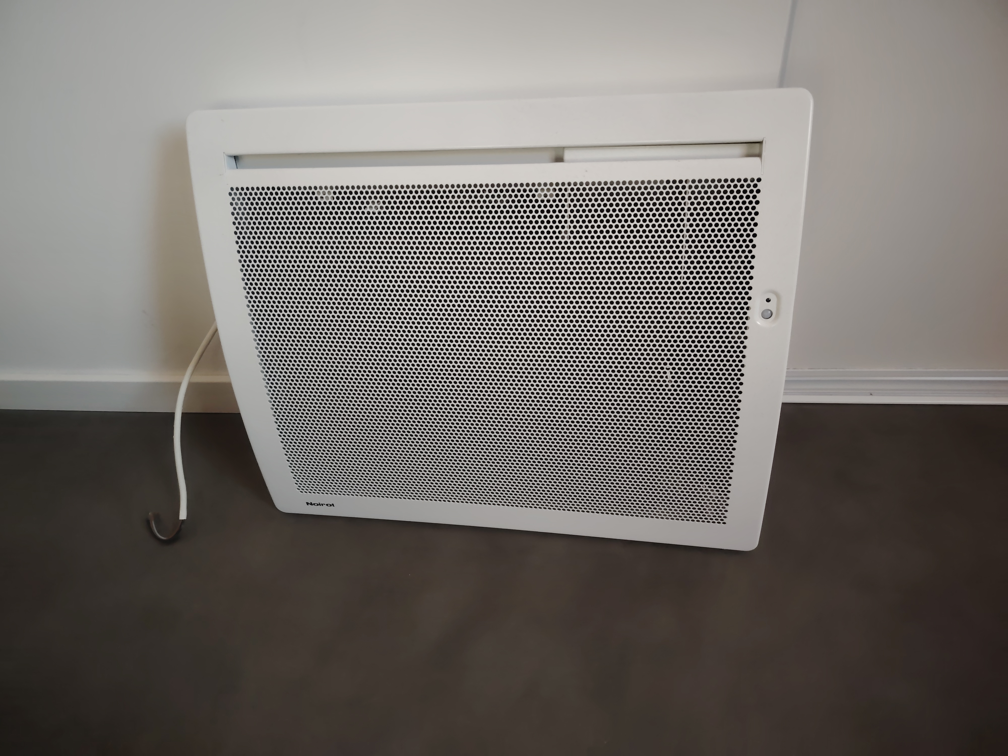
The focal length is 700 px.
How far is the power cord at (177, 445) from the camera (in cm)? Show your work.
Opposite edges: (215, 322), (161, 541)
Real size ~ 28.0 cm
Apparent size = sqrt((215 - 161)**2 + (541 - 322)**2) = 226 px
Depth = focal length * real size / apparent size = 700 * 28.0 / 226 = 86.7 cm
